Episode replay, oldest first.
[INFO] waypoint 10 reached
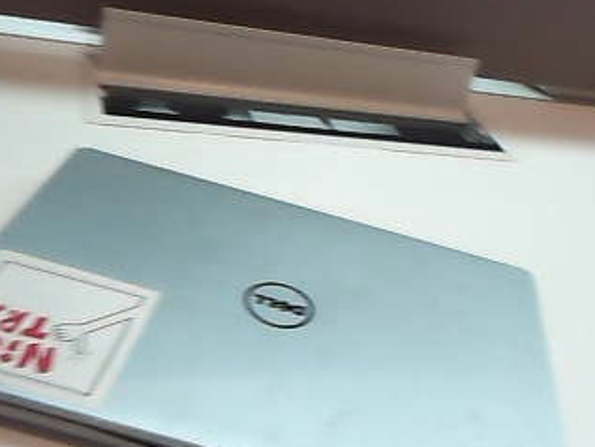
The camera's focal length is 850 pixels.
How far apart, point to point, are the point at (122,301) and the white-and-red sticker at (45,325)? Around 4.5 centimetres.
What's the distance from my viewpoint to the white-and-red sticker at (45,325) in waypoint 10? Around 43.5 centimetres.
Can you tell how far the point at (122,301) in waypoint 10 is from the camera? Around 46.5 centimetres.
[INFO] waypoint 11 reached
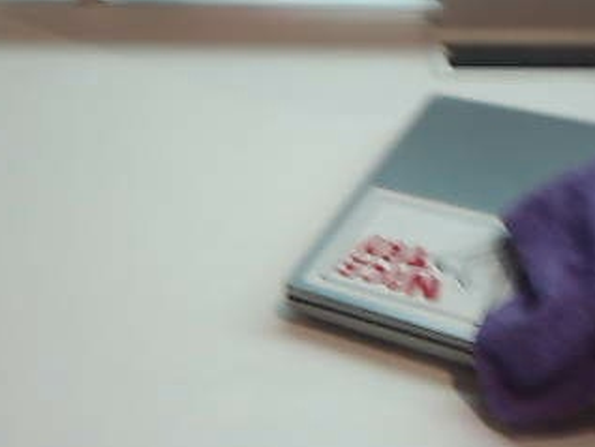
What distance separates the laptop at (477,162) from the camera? Around 49.0 centimetres.
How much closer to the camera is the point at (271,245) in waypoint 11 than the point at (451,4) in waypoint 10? 39.4 centimetres.
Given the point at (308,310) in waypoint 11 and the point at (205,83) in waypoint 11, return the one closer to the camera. The point at (308,310) in waypoint 11.
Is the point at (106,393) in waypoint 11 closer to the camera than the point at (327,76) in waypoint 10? Yes.
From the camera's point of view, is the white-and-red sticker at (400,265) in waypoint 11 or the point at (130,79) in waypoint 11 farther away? The point at (130,79) in waypoint 11.
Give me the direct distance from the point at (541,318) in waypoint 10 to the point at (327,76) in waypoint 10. Around 37.2 centimetres.
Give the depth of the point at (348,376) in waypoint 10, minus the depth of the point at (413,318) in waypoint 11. 8.4 centimetres.
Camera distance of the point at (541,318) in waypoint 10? Around 54.7 centimetres.
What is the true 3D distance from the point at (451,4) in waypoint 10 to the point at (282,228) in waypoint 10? Around 40.2 centimetres.
